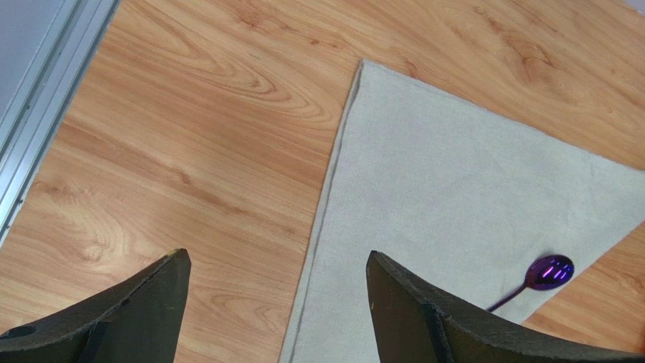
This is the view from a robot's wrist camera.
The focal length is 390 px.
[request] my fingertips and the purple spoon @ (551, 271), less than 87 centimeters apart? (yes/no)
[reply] Yes.
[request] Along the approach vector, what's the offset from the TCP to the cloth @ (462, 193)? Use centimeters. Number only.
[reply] 21.3
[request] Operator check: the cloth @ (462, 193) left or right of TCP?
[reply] right
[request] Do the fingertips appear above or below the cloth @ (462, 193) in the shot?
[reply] Below.
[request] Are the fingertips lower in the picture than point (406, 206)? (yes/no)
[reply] Yes.
